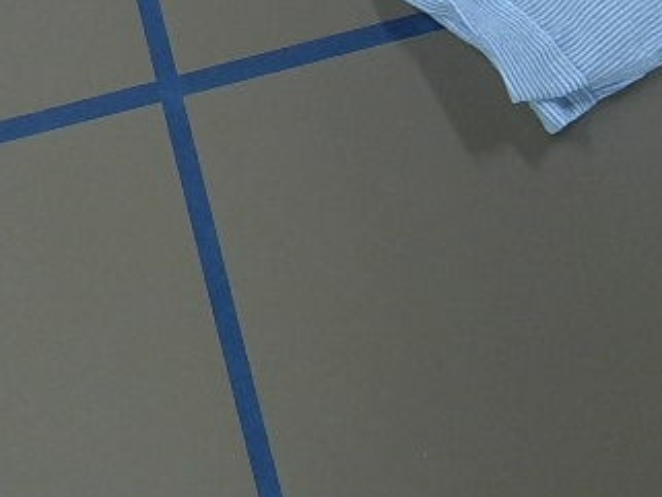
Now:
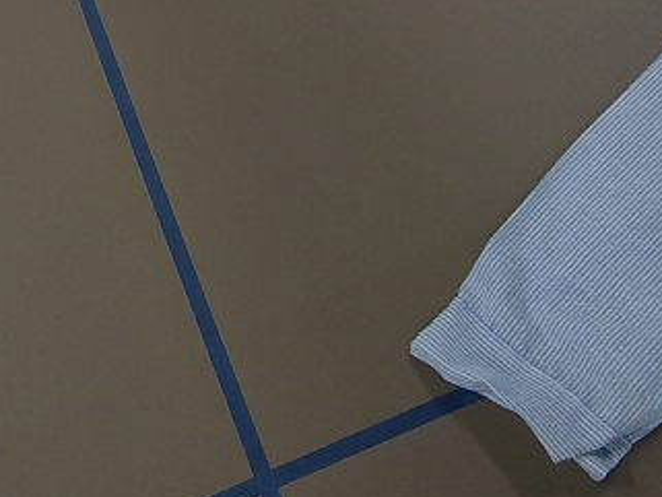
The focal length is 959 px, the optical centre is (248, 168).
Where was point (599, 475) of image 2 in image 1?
[554, 127]
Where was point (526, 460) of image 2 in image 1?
[476, 103]
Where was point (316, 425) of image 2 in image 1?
[239, 32]
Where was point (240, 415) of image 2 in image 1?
[149, 8]
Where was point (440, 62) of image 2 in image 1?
out of view
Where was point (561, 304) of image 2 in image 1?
out of view
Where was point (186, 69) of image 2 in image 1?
out of view
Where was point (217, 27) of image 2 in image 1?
out of view
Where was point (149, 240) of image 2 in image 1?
out of view
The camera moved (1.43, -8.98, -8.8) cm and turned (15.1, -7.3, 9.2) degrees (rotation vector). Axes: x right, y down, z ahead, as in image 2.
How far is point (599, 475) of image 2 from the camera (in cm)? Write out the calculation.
Same point in image 1: (554, 127)
Lens distortion: small
With the camera's turn undone = (554, 127) rotated by (-15.1, 7.3, -9.2) degrees = (712, 324)
Parallax in y = 324 - 475 = -151 px
Pixels from centre = 324 - 168 = 156 px
Depth = (focal length · move down - pixels from centre · move ahead) / parallax = (959 · (-8.98) - 156 · (-8.8)) / (-151) = (-8611.82 - (-1372.8)) / (-151) = -7239.02 / (-151) = 47.9 cm
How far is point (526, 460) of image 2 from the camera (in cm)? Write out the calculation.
Same point in image 1: (476, 103)
Lens distortion: small
With the camera's turn undone = (476, 103) rotated by (-15.1, 7.3, -9.2) degrees = (620, 312)
Parallax in y = 312 - 460 = -148 px
Pixels from centre = 312 - 168 = 144 px
Depth = (focal length · move down - pixels from centre · move ahead) / parallax = (959 · (-8.98) - 144 · (-8.8)) / (-148) = (-8611.82 - (-1267.2)) / (-148) = -7344.62 / (-148) = 49.6 cm
